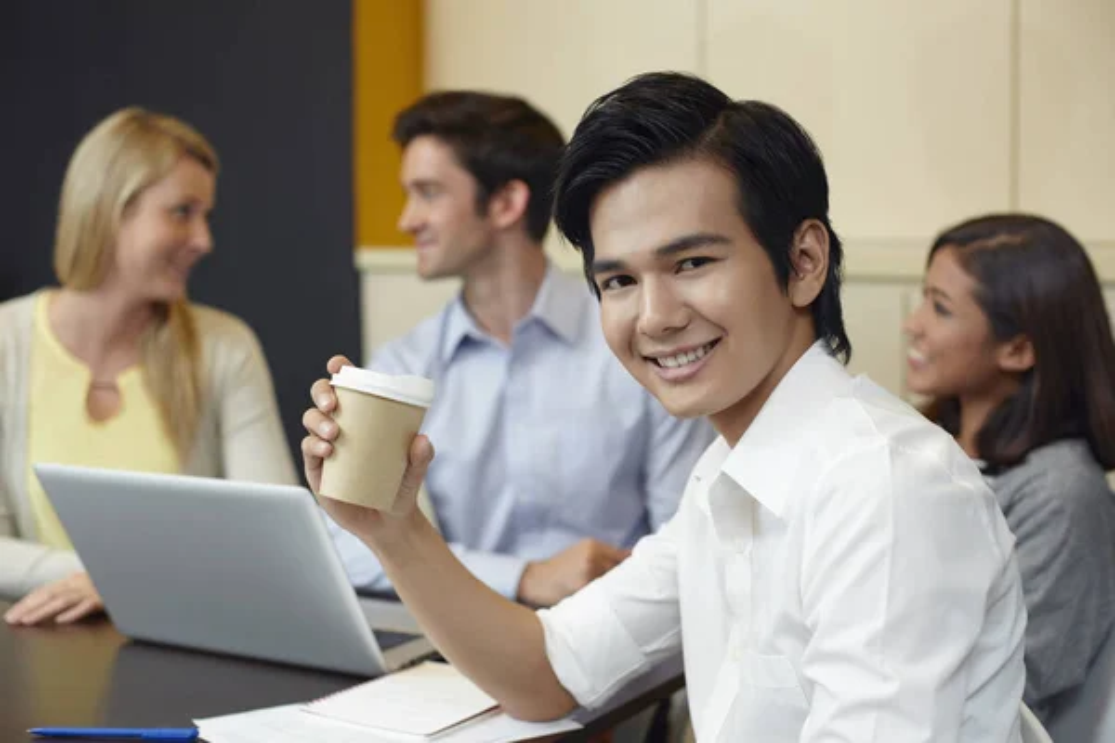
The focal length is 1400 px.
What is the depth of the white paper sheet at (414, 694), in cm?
153.9
